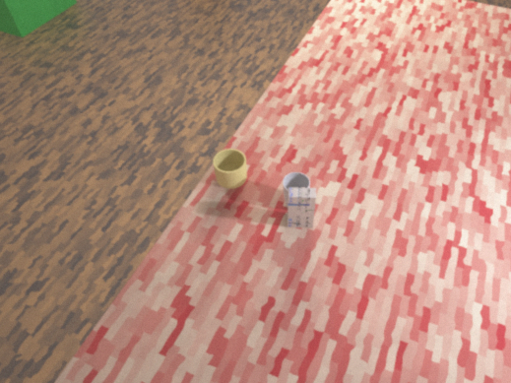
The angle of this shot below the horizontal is 51 deg.
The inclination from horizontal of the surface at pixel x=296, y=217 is 90 deg.
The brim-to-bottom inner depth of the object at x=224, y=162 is 3.9cm.
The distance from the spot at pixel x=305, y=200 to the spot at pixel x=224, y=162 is 21.4cm.
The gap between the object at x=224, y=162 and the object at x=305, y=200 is 11.4cm.
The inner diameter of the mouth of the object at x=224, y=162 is 5.5cm.
